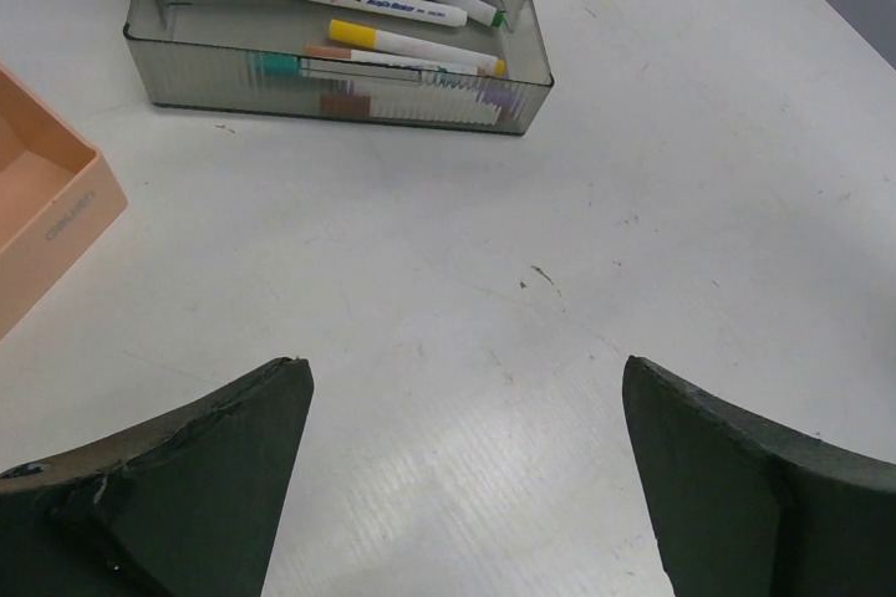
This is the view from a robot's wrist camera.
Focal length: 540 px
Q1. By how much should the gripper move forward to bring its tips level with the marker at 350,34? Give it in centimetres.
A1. 28.9

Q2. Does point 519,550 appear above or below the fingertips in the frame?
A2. below

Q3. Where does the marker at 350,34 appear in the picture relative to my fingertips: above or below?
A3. above

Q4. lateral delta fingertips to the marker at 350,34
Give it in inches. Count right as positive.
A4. -3.2

